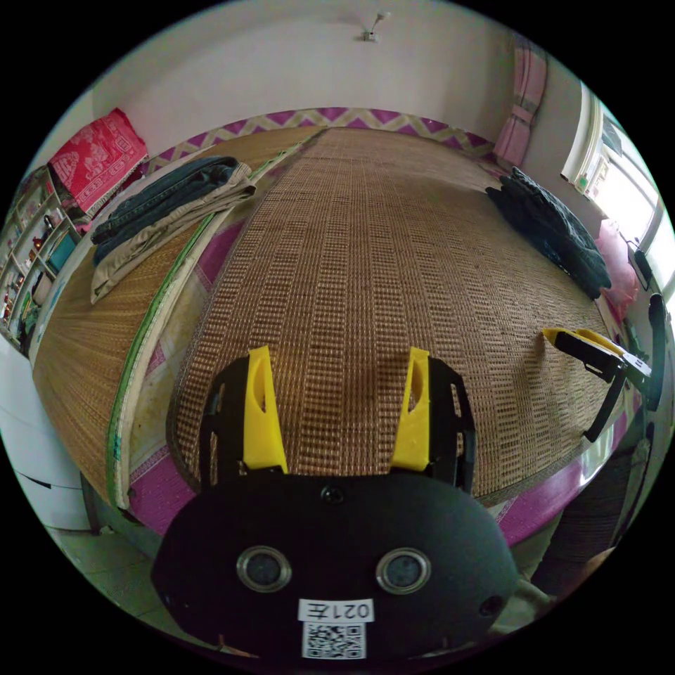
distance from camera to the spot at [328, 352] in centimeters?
20cm
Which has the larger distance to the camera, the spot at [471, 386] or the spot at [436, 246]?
the spot at [436, 246]
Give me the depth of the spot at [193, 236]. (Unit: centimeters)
27cm
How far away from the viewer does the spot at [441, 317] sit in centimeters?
23cm
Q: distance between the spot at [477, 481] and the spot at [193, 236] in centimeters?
54cm
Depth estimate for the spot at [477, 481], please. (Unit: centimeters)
14cm
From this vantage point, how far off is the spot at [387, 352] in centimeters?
21cm
